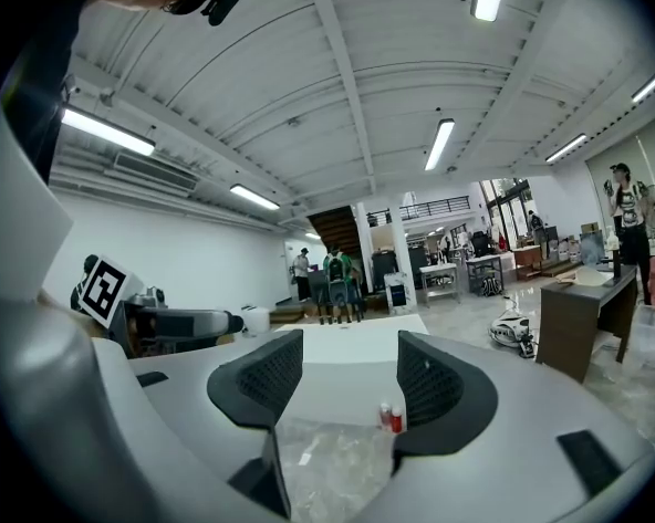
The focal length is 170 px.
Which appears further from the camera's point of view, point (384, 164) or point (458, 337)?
point (384, 164)

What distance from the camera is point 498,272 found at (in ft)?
9.331

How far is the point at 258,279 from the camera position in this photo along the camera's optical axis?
4.390m

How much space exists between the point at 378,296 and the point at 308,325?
230.7cm

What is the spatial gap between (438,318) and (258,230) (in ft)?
15.760

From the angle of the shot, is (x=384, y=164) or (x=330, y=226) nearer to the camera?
(x=384, y=164)

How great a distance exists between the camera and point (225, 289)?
11.122ft

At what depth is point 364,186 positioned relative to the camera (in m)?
3.618

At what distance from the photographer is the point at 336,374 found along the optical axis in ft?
3.127

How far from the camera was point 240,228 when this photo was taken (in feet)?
13.195

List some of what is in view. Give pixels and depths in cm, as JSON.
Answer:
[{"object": "tub", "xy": [349, 343], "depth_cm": 124.2}]

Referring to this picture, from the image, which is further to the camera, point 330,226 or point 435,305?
point 330,226

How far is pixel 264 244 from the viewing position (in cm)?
482.0

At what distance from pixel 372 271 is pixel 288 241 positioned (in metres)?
2.879

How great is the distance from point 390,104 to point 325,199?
2761 millimetres

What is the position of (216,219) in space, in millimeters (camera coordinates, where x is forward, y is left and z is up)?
(3201, 2377, 858)

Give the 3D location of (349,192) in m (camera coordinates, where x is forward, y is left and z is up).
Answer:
(3.806, -0.503, 1.656)

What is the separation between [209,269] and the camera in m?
3.122
